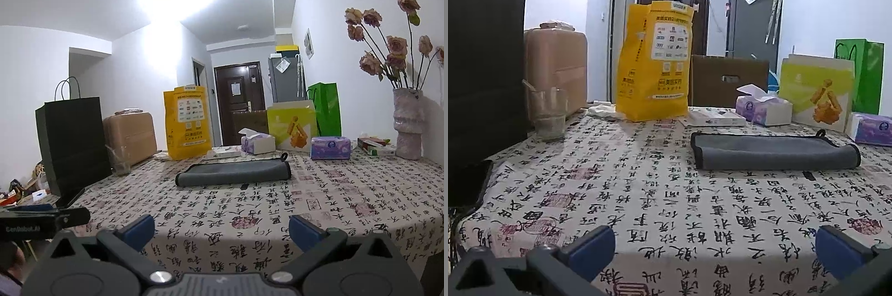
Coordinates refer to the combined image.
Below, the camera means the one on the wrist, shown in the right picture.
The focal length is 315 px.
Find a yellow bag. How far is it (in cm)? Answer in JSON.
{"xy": [655, 60], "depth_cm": 72.6}
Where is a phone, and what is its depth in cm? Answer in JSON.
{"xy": [463, 186], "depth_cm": 32.1}
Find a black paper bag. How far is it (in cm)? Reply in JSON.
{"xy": [461, 73], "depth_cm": 36.6}
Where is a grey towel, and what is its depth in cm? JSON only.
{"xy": [775, 155], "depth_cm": 49.1}
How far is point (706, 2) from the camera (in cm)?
466.6
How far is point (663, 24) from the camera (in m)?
0.706
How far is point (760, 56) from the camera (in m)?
3.314
